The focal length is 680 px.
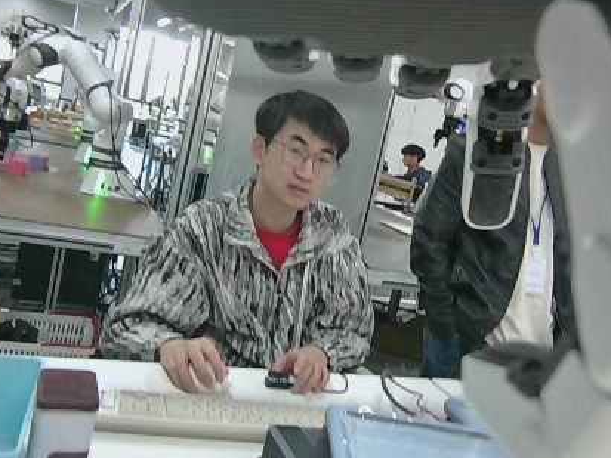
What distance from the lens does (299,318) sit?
4.907 ft

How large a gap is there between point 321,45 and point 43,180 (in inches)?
117.23

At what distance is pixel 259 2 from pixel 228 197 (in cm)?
143.1

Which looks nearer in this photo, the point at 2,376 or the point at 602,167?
the point at 602,167

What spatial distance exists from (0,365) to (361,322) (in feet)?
2.93

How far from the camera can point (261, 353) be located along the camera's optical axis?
4.831ft

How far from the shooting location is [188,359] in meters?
1.14

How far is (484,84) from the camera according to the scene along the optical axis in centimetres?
20.4

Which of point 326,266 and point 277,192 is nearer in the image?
point 277,192

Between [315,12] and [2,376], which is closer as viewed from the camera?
[315,12]

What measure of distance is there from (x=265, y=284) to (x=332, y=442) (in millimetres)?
680

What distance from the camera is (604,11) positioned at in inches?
2.90

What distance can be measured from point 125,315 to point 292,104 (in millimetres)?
546

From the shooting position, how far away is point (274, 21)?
96 millimetres

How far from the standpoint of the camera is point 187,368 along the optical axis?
1.12 meters

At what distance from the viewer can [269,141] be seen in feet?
4.66

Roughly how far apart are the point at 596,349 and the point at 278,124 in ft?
4.40

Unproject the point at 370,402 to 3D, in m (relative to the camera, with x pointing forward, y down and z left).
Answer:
(1.209, 0.308, -0.116)

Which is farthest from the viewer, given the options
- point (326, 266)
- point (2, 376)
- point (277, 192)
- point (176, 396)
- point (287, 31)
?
point (326, 266)

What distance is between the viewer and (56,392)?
725mm

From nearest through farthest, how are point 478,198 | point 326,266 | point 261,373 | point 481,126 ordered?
point 481,126
point 478,198
point 261,373
point 326,266

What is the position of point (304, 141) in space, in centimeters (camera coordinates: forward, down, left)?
(138.2, -17.8, 0.2)

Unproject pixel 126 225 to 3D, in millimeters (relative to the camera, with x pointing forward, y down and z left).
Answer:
(2340, -13, 595)
